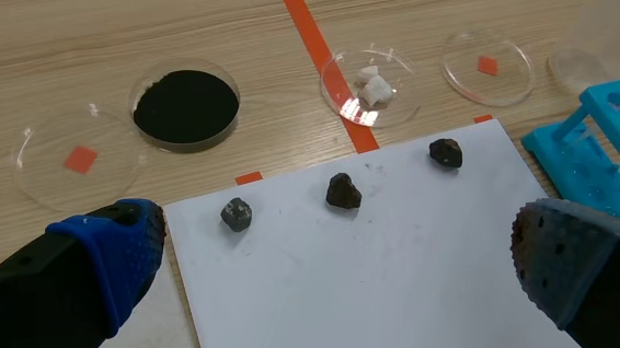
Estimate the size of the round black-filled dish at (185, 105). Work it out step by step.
Physical span ≈ 8.7 cm
Edge pixels: (131, 106), (239, 106)
Span in the image = 239 − 131 = 108 px
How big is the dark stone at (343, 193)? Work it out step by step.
Physical span ≈ 2.5 cm
Edge pixels: (343, 173), (343, 207)
Span in the image = 207 − 173 = 34 px
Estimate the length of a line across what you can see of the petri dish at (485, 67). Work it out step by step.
Physical span ≈ 9.3 cm
Edge pixels: (441, 56), (534, 79)
Span in the image = √((534 − 441)² + (79 − 56)²) = 96 px
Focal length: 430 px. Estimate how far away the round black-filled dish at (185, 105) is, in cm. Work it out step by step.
Distance = focal length × physical span ÷ span in the image = 430 × 8.7 ÷ 108 = 34.6 cm
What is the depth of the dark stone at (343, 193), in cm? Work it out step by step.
Distance = focal length × physical span ÷ span in the image = 430 × 2.5 ÷ 34 = 31.6 cm
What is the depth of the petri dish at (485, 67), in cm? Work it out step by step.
Distance = focal length × physical span ÷ span in the image = 430 × 9.3 ÷ 96 = 41.7 cm
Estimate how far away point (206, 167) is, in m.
0.33
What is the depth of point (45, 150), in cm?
32.6
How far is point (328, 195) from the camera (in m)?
0.32
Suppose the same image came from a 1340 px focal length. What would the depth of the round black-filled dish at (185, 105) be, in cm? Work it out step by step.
Distance = focal length × physical span ÷ span in the image = 1340 × 8.7 ÷ 108 = 107.9 cm
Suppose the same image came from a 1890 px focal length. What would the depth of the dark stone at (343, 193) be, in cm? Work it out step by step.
Distance = focal length × physical span ÷ span in the image = 1890 × 2.5 ÷ 34 = 139.0 cm
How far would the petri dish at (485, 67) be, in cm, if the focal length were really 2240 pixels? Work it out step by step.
Distance = focal length × physical span ÷ span in the image = 2240 × 9.3 ÷ 96 = 217.0 cm
